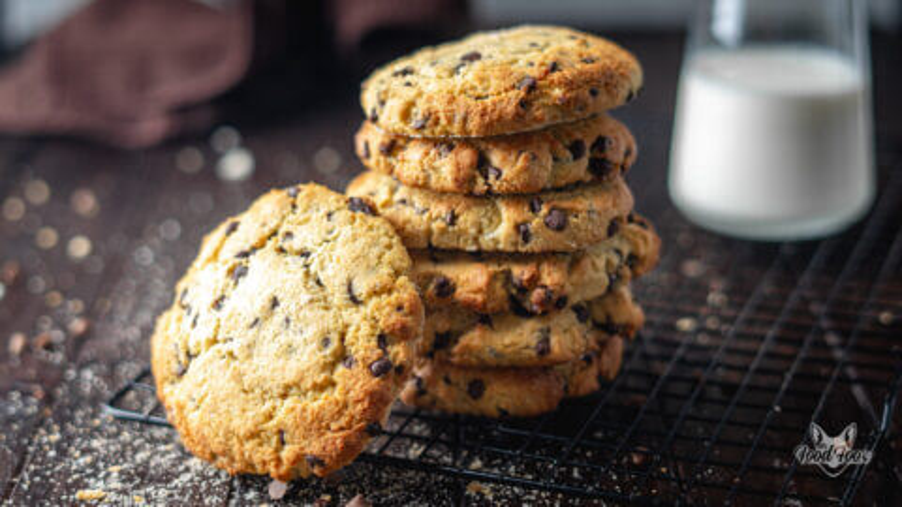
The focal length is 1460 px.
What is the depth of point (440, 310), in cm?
43.1
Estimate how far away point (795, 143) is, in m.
0.536
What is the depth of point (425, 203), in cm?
42.3
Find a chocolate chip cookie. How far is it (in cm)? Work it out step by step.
Position in the image: (288, 335)
Edge pixels: (220, 466), (359, 203)
Span in pixels = sqrt((359 - 220)^2 + (466 - 203)^2) = 297 px
Actual span ≈ 8.3 cm
Distance = focal length * actual span / span in pixels = 1460 * 8.3 / 297 = 40.8 cm
